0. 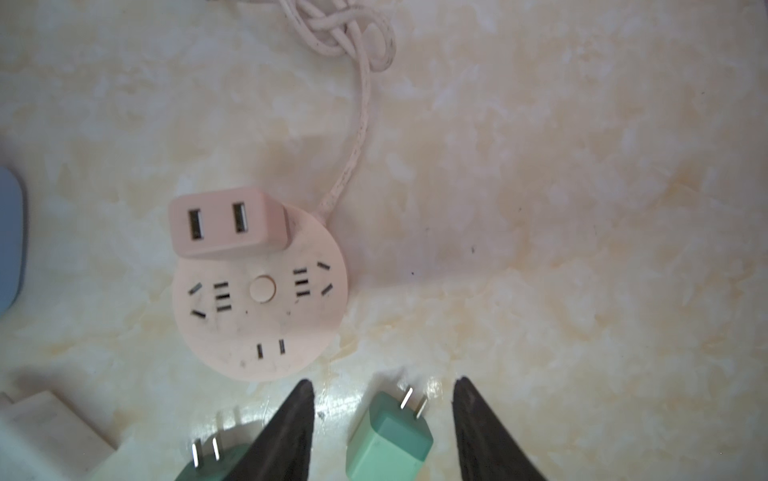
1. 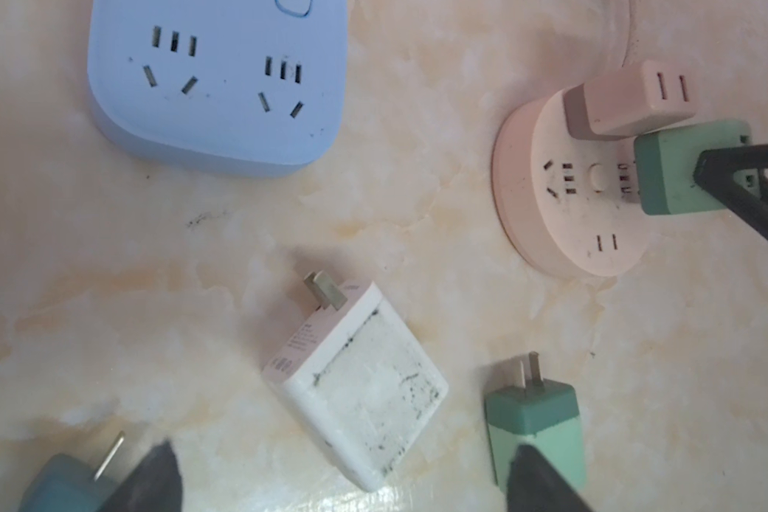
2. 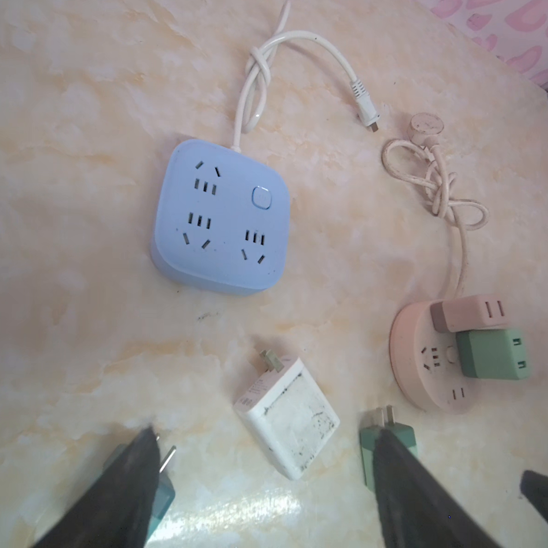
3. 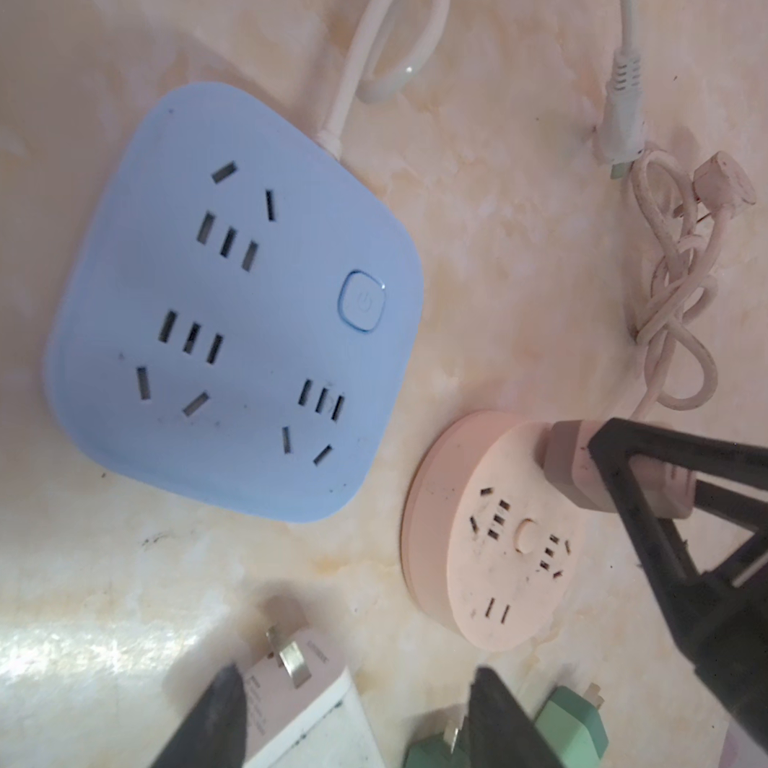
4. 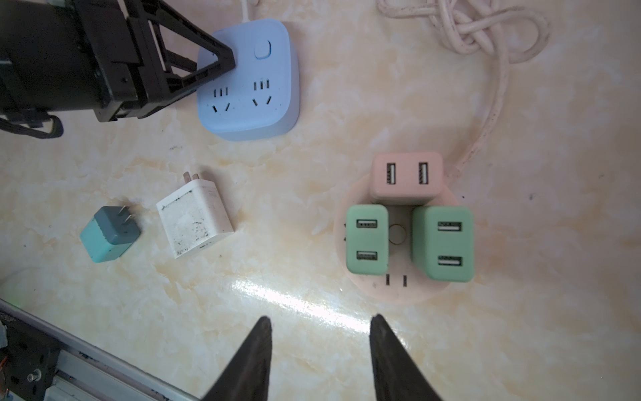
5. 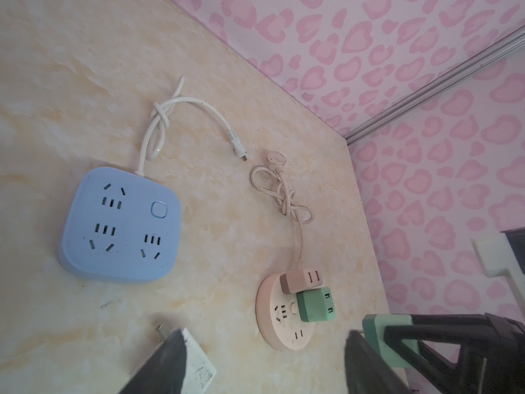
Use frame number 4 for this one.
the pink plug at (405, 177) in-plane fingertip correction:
right by 5.1 centimetres; up by 4.0 centimetres
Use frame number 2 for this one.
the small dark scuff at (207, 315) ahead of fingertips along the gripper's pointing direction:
13.0 centimetres
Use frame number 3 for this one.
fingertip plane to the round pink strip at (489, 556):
9.6 centimetres
